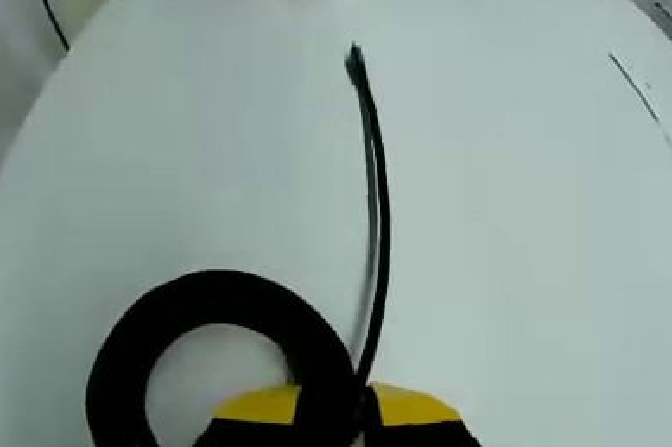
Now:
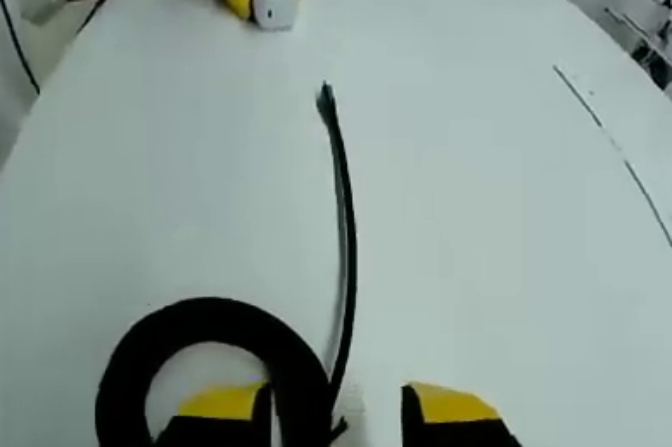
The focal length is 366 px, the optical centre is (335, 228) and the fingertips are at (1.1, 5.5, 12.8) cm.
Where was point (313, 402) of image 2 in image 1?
[336, 396]
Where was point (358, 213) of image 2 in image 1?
[390, 180]
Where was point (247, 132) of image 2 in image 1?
[284, 94]
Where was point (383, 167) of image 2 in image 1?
[424, 137]
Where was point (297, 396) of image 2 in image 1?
[318, 387]
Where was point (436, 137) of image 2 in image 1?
[483, 112]
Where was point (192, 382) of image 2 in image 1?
[202, 366]
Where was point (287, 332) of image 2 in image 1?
[309, 312]
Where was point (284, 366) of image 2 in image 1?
[303, 353]
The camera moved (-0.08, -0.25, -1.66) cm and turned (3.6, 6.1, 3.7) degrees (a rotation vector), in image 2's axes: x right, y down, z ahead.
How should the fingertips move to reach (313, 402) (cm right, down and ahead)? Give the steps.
In image 1: (336, 396)
Lens distortion: too large to triangulate
Depth ≈ 13.3 cm
Right of the camera ≈ -0.9 cm
Down from the camera ≈ 6.9 cm
From the fingertips = (right, down, depth) − fingertips = (-0.9, 6.9, 13.3) − (1.1, 5.5, 12.8) = (-2.0, 1.4, 0.5) cm
If I closed now, would that point be between the fingertips? maybe
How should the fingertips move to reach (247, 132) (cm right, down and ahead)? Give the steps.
In image 1: (284, 94)
Lens distortion: too large to triangulate
Depth ≈ 21.7 cm
Right of the camera ≈ -5.4 cm
Down from the camera ≈ -6.0 cm
From the fingertips = (right, down, depth) − fingertips = (-5.4, -6.0, 21.7) − (1.1, 5.5, 12.8) = (-6.5, -11.5, 8.9) cm
If I closed now, would that point be between the fingertips? no
